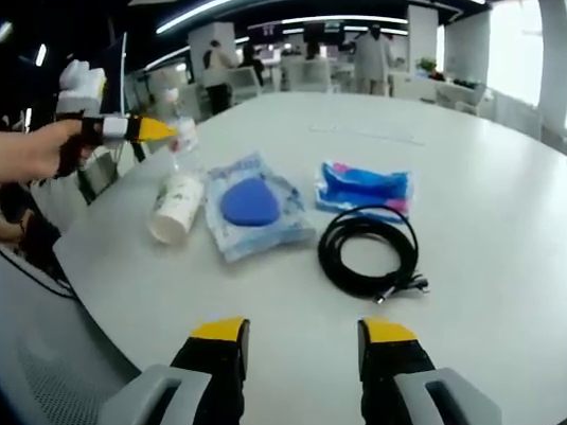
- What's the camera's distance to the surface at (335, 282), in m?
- 0.203m
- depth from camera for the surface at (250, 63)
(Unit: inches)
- 94.8in
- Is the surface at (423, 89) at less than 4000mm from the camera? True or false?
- true
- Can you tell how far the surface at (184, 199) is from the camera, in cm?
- 27.1cm
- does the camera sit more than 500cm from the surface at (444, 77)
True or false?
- false
